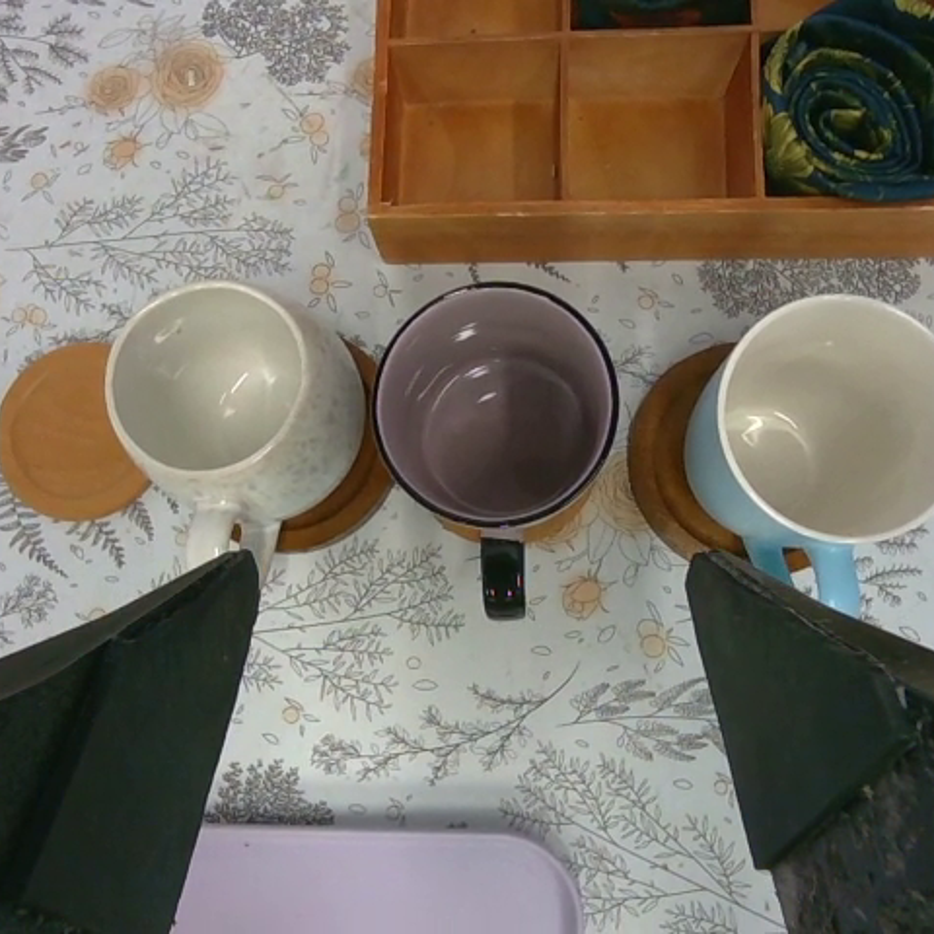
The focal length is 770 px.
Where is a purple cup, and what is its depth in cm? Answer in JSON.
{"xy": [497, 397], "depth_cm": 35.5}
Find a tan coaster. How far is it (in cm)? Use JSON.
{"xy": [65, 462], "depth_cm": 37.2}
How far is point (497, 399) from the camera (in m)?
0.35
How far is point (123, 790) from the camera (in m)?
0.09
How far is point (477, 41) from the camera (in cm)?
34.7
